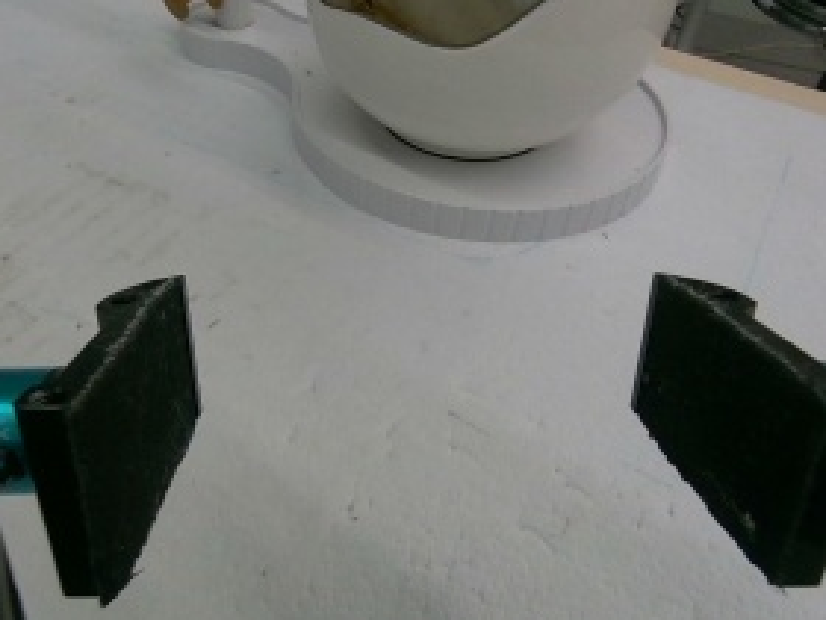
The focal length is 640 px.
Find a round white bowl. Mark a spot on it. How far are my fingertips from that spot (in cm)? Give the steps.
Where the fingertips would meet: at (415, 400), depth ≈ 11.2 cm
Round white bowl: at (482, 101), depth ≈ 21.6 cm
Ahead = object depth − fingertip depth = 21.6 − 11.2 = 10.4 cm
Right of the fingertips ≈ 3.1 cm
Down from the fingertips ≈ -9.3 cm
Distance = √(ahead² + right² + down²) = √(10.4² + 3.1² + (-9.3)²) = 14.3 cm
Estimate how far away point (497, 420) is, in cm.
19.3
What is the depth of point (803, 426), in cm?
7.8
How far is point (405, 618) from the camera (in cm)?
15.5
